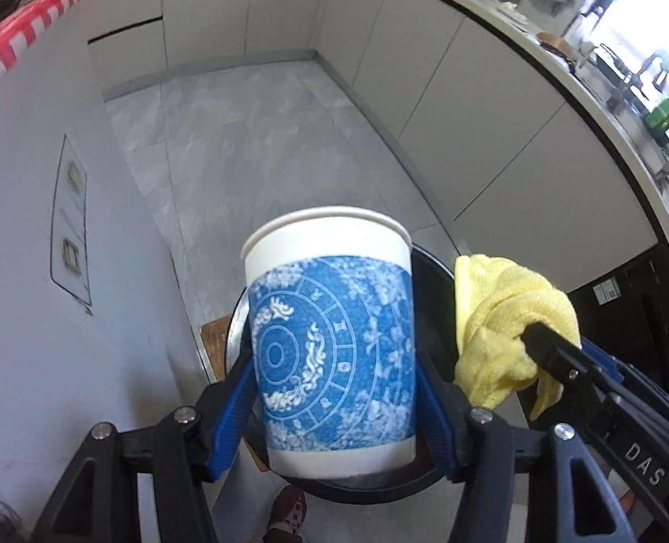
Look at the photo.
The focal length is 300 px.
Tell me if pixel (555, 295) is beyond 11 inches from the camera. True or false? False.
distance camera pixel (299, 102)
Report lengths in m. About 1.346 metres.
